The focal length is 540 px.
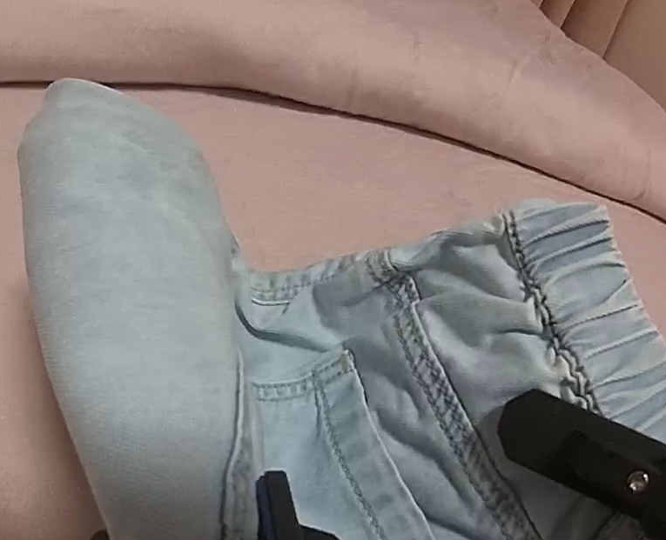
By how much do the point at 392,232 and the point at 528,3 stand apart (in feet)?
3.17

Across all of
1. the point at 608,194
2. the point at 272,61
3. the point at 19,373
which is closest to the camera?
the point at 19,373

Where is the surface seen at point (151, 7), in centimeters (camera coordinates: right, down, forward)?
(-11.6, -19.0, 33.1)

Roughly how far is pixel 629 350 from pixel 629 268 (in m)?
0.38

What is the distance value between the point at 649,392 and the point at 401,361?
0.08 metres

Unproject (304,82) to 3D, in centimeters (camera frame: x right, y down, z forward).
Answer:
(-1.7, -14.5, 39.7)

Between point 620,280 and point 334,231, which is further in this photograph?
point 334,231

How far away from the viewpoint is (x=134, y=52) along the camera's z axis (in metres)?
0.34

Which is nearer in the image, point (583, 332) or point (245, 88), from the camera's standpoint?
point (583, 332)

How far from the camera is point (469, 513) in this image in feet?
0.47

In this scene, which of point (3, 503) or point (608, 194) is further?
point (608, 194)

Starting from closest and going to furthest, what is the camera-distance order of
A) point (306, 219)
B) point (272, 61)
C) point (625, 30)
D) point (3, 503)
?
1. point (3, 503)
2. point (306, 219)
3. point (272, 61)
4. point (625, 30)

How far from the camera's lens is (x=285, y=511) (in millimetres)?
93

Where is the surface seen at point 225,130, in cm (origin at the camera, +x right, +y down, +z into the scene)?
(-7.0, -9.8, 35.7)

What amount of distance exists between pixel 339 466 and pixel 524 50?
0.60m

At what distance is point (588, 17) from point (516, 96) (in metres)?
1.15

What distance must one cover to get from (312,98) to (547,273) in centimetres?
29.3

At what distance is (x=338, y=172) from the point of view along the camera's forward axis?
1.207ft

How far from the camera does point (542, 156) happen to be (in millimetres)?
507

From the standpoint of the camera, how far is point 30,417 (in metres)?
0.17

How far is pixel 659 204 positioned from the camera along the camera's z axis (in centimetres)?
60.0

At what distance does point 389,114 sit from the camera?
0.44 m

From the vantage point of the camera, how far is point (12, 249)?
22.2cm
